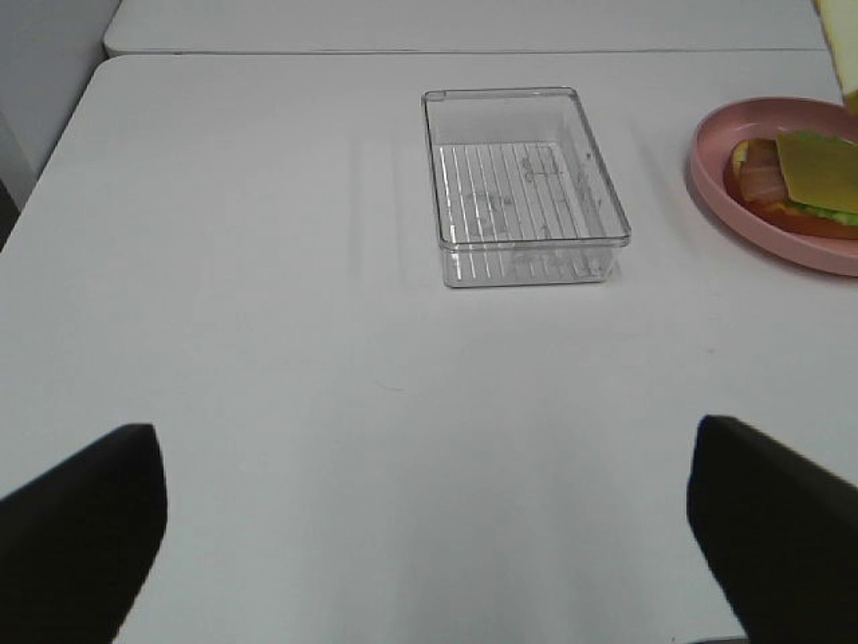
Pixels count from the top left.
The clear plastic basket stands 4cm high.
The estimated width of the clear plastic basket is 14cm.
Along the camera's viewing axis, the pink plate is 59cm out.
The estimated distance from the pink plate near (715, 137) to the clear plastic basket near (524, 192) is 18cm.
